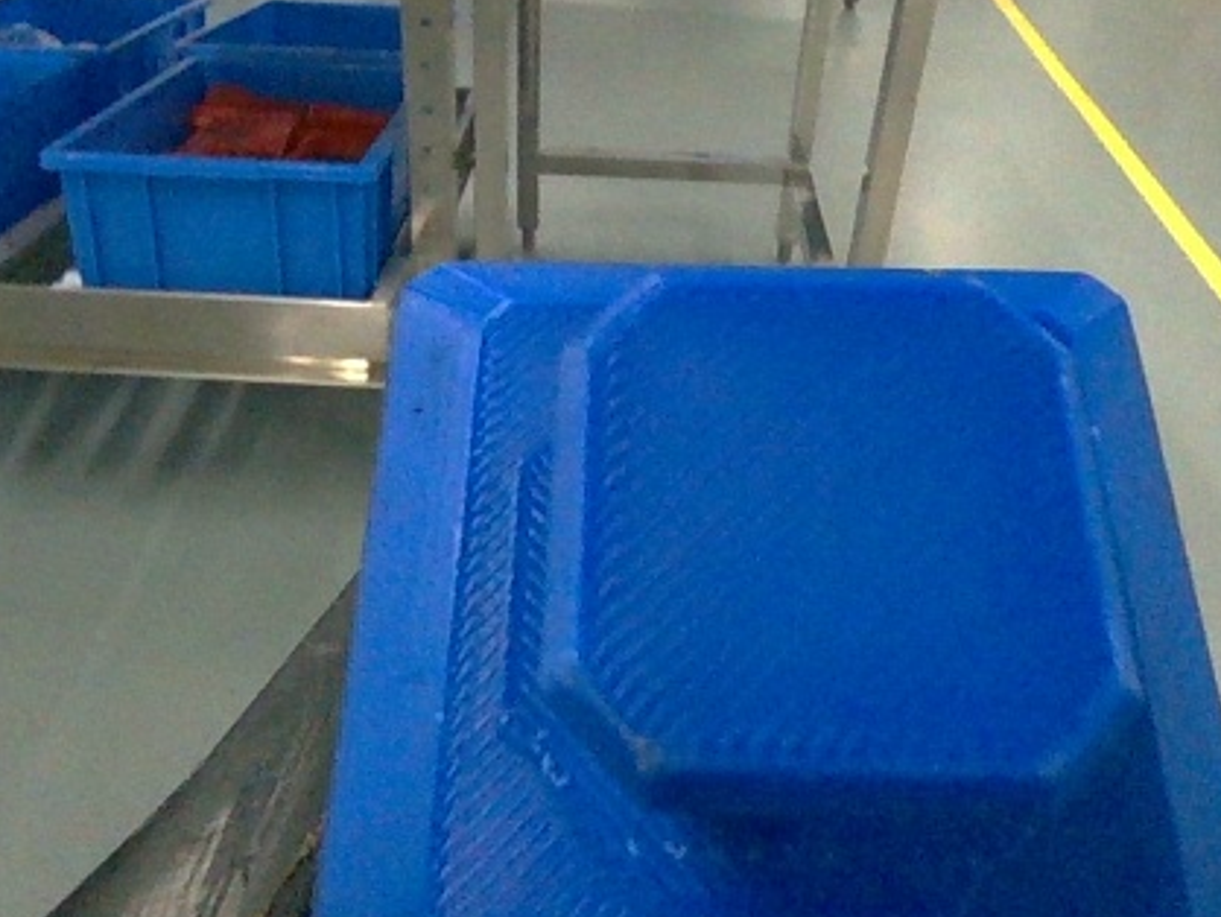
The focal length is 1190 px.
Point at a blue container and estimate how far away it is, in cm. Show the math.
Location: (778, 638)
Edge pixels: (360, 611), (1196, 611)
Span in pixels = 1196 - 360 = 836 px
Physical span ≈ 4.6 cm
Depth = focal length · physical span / span in pixels = 1190 · 4.6 / 836 = 6.5 cm
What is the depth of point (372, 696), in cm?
6.5
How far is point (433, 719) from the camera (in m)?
0.064
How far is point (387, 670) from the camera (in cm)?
6.5
